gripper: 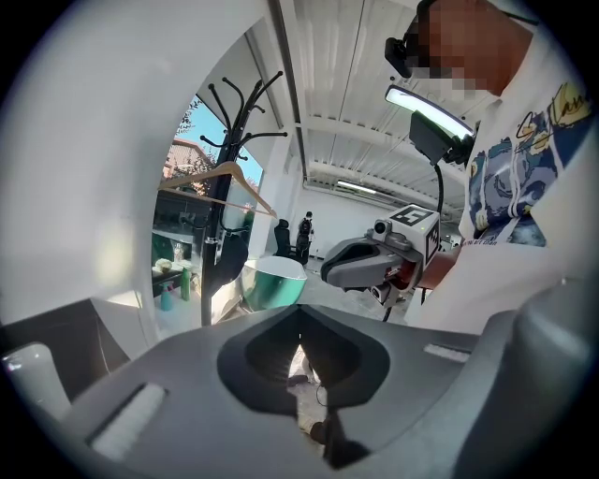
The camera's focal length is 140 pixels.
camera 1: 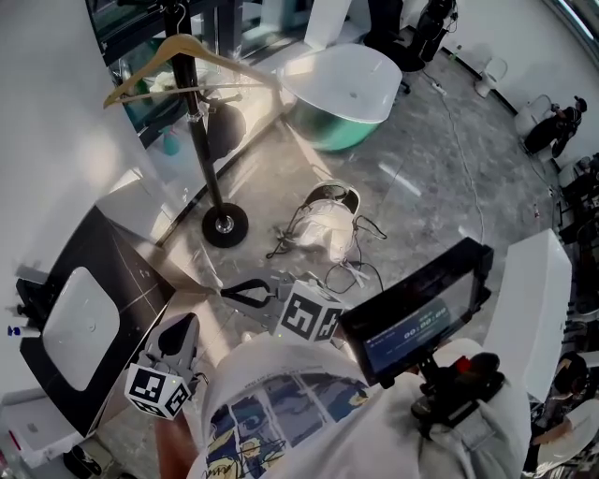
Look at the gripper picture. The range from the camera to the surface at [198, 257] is 1.17 meters.
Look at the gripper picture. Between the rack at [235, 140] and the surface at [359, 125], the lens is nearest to the rack at [235, 140].
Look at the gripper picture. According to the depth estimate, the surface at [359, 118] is 1.57 meters from the camera.
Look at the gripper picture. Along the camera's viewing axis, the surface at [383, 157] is 2.26 meters out.
